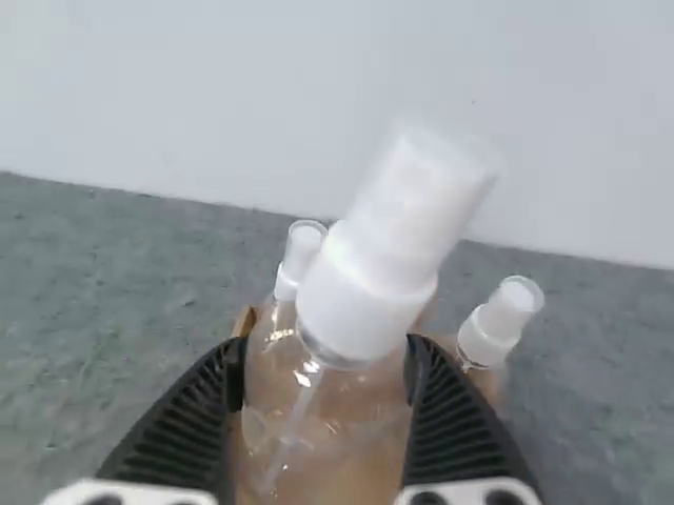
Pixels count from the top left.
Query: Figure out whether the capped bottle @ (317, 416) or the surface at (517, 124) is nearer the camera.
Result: capped bottle @ (317, 416)
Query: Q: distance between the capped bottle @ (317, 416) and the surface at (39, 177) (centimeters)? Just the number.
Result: 51
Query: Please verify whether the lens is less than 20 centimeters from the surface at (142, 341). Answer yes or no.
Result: No
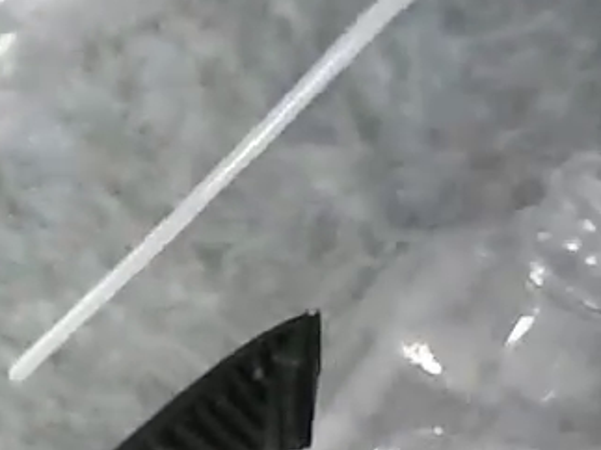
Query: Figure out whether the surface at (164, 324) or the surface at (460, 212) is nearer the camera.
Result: surface at (460, 212)
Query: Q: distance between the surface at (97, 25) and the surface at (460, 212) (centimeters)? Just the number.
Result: 6
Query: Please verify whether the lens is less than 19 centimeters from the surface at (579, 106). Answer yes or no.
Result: Yes
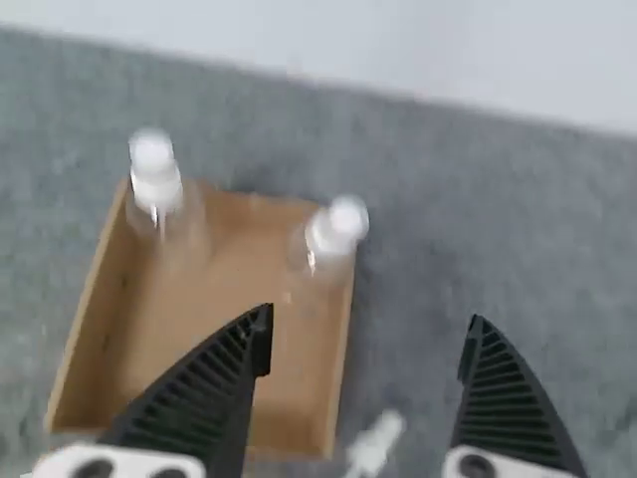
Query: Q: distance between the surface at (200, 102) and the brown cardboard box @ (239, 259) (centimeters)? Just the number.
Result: 17
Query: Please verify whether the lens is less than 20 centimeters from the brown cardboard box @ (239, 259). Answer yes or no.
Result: No
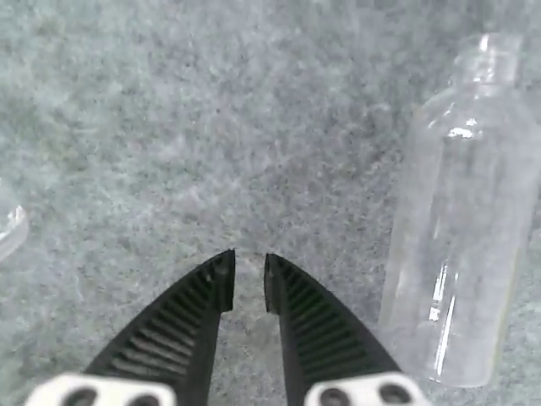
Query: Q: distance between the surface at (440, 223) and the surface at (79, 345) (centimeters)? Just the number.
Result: 15
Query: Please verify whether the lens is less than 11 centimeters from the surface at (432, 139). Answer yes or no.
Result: No
